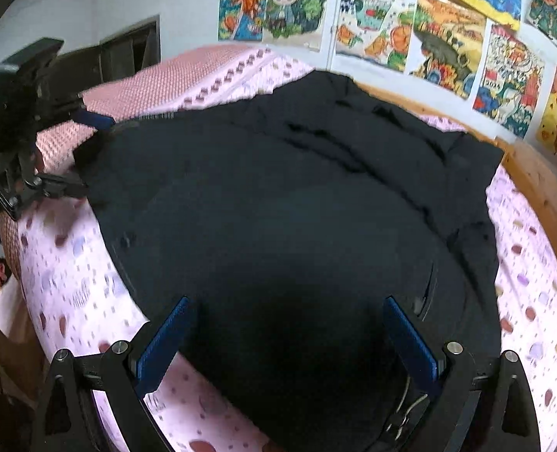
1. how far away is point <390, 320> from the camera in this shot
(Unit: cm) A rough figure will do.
From the viewpoint of this photo, point <390, 320> is 10 centimetres away.
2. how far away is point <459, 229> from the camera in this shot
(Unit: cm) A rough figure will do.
From the viewpoint of this photo, point <459, 229> is 23 centimetres away.
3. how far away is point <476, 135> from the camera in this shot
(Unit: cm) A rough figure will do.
From the viewpoint of this photo, point <476, 135> is 56 centimetres away.
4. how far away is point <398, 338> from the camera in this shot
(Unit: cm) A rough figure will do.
From the viewpoint of this photo, point <398, 338> is 9 centimetres away.
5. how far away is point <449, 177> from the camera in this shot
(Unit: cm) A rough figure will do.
From the viewpoint of this photo, point <449, 177> is 29 centimetres away.
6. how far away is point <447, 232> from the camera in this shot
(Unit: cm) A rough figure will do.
From the viewpoint of this photo, point <447, 232> is 22 centimetres away.
